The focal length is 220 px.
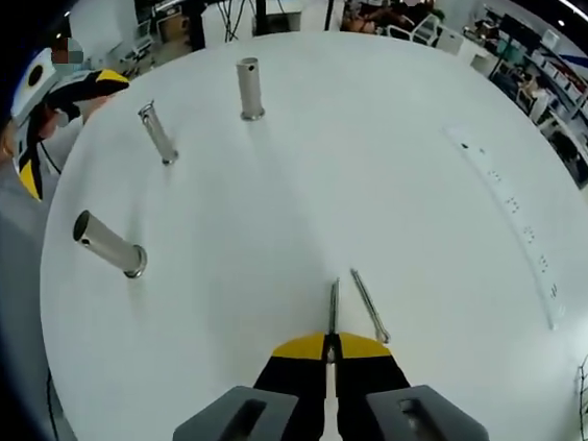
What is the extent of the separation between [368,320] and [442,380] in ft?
0.25

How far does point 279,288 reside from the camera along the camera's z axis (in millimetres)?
134

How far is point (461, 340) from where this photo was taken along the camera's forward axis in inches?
4.30

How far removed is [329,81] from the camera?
25.6cm

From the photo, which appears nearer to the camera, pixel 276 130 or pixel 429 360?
pixel 429 360

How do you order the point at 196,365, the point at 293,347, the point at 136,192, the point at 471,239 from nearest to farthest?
the point at 293,347
the point at 196,365
the point at 471,239
the point at 136,192

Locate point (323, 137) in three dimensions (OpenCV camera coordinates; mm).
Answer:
(26, -79, 197)

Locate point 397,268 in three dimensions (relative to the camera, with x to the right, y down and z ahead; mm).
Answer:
(71, 33, 138)

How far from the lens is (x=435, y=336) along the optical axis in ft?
0.37

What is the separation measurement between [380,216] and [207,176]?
143 millimetres

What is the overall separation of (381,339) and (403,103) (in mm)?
279

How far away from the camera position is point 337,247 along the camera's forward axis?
0.15 m

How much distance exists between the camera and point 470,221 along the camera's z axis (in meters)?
0.16

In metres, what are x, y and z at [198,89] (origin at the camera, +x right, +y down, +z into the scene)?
(-0.143, -0.190, 0.257)

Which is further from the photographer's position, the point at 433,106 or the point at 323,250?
the point at 433,106

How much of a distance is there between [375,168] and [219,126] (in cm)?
16.1

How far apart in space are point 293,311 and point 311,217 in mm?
66

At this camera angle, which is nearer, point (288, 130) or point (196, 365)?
point (196, 365)

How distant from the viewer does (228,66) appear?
29.3 cm

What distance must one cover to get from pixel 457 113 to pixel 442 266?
276 mm

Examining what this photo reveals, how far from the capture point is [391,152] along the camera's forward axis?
0.19m

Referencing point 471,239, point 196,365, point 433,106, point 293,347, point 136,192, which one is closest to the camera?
point 293,347

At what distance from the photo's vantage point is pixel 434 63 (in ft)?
1.24
